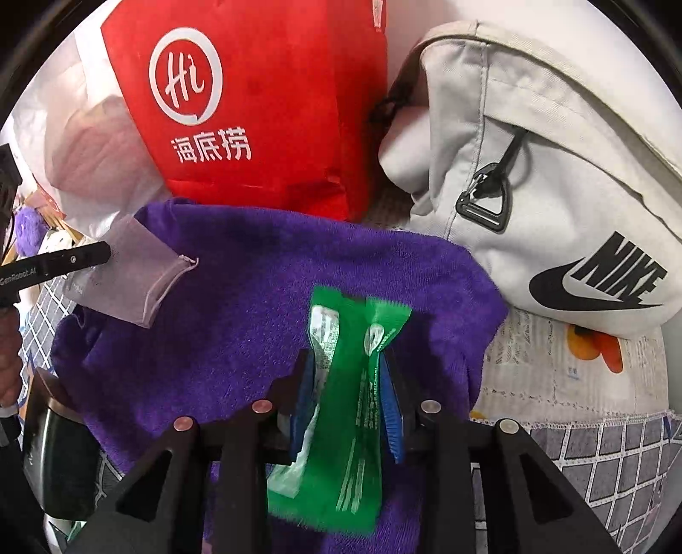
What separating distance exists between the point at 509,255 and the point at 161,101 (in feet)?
0.925

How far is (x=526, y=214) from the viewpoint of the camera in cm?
11.9

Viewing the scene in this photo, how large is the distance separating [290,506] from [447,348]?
111 millimetres

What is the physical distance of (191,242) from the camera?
213mm

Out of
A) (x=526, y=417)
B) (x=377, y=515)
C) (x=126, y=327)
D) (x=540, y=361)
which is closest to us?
(x=377, y=515)

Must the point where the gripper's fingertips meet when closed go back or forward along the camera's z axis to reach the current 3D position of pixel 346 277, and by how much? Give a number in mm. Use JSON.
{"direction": "forward", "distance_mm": 55}

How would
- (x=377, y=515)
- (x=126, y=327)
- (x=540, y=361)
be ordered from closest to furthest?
1. (x=377, y=515)
2. (x=540, y=361)
3. (x=126, y=327)

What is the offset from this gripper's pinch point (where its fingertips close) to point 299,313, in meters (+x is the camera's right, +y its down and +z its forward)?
(-0.033, -0.020, 0.047)

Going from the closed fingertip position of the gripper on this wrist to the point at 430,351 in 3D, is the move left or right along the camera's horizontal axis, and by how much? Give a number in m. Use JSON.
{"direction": "right", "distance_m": 0.046}

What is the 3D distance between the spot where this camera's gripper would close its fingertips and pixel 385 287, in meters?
0.064

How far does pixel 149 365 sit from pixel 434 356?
203 millimetres

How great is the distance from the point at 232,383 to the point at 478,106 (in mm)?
223

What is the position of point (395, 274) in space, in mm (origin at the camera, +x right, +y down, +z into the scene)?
(32, -11, 172)

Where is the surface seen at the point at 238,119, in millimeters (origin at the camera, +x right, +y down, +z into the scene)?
(-73, -114, 138)

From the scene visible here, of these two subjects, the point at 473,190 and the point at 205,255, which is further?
the point at 205,255

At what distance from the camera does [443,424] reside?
66 mm

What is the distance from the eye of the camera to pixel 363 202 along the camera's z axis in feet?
0.690

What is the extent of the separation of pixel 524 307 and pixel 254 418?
0.184 metres

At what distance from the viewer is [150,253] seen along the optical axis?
0.162 meters

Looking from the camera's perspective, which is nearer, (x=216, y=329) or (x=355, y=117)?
(x=355, y=117)

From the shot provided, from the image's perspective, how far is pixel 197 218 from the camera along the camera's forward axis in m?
0.204

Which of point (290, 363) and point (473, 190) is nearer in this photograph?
point (473, 190)

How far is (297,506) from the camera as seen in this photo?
8.1 centimetres

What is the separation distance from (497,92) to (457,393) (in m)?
0.159

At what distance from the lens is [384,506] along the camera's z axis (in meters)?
0.098

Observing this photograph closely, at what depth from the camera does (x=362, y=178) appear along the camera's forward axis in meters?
0.189

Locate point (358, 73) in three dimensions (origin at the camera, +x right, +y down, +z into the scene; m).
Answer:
(0.007, -0.138, 0.125)
